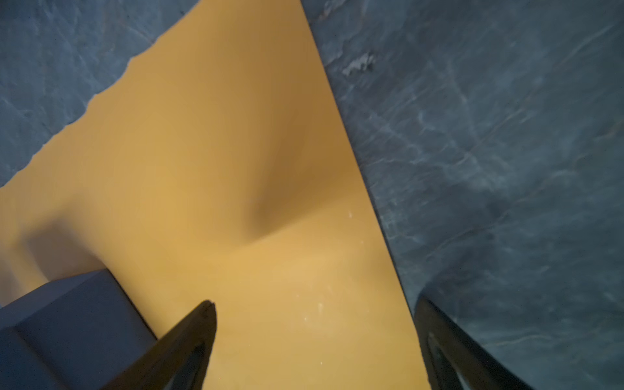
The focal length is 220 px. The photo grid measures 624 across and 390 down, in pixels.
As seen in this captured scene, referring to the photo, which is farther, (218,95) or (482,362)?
(218,95)

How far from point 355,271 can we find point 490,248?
0.052 meters

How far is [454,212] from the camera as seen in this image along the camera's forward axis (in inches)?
3.09

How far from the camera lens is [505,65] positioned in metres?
0.061

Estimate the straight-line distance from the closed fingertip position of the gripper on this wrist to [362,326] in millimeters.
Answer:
34

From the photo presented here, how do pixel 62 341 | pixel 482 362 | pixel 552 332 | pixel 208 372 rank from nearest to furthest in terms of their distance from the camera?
1. pixel 482 362
2. pixel 552 332
3. pixel 62 341
4. pixel 208 372

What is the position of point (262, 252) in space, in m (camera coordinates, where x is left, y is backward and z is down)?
(0.028, -0.115, 0.032)

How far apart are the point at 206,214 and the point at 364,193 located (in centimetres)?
8.5

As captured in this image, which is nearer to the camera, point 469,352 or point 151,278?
point 469,352

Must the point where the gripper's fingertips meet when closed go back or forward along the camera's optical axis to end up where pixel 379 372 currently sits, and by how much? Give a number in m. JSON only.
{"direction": "forward", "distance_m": 0.025}

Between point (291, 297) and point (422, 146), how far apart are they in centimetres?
9.7

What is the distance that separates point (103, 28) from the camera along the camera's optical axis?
0.319 feet

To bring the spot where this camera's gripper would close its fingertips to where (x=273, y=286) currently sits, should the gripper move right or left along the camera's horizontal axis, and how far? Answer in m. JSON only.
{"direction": "left", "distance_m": 0.022}

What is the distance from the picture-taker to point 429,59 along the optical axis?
0.065 meters

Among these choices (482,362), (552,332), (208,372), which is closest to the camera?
(482,362)

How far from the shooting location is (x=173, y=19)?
86 millimetres

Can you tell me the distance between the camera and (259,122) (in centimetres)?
8.9

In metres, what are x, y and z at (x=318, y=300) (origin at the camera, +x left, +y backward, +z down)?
(-0.001, -0.115, 0.056)

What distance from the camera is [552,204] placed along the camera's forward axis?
0.068 m

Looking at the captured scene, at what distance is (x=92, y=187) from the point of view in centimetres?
14.1

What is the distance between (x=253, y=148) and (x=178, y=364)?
75mm

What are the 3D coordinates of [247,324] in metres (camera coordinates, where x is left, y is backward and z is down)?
(0.044, -0.142, 0.083)

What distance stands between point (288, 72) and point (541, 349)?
0.140 m

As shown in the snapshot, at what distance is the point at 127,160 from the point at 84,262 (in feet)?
0.422

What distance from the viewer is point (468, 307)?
0.293 ft

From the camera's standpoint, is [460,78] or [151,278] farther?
[151,278]

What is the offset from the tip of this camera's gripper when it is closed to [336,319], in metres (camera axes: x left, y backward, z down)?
(-0.012, -0.021, 0.015)
